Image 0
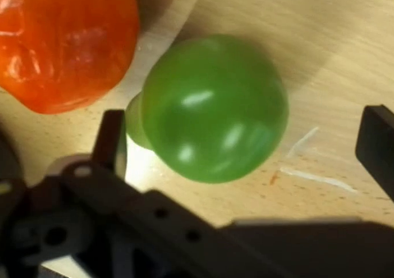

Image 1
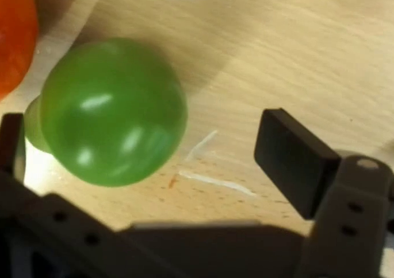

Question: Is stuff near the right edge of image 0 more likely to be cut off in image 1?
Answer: no

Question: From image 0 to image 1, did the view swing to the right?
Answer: yes

